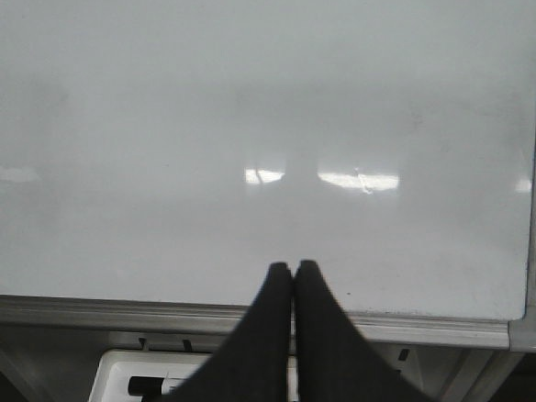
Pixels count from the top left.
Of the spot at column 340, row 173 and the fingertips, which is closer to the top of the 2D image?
The spot at column 340, row 173 is closer to the top edge than the fingertips.
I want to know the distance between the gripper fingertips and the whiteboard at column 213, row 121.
The gap is 19.5 centimetres.
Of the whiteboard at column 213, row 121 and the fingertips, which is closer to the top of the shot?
The whiteboard at column 213, row 121 is nearer the top of the shot than the fingertips.
